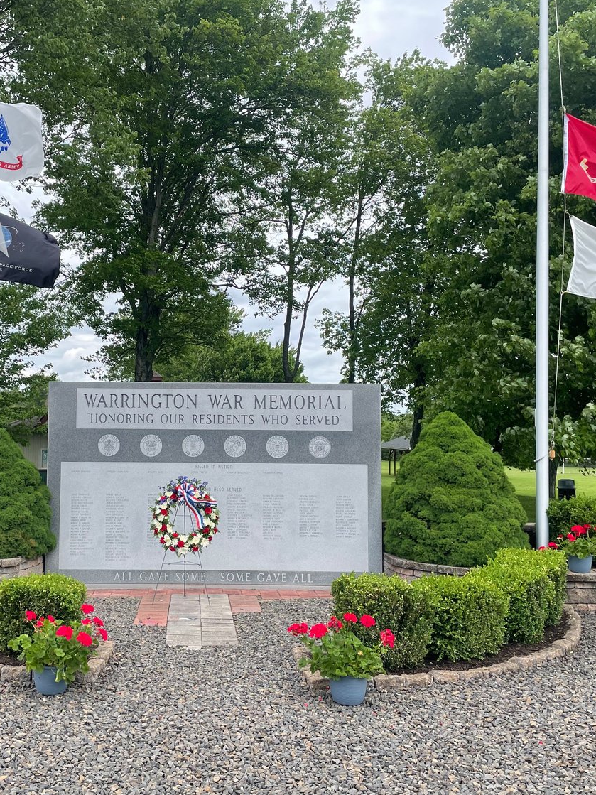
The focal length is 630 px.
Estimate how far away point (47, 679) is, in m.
4.80
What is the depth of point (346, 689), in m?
4.68
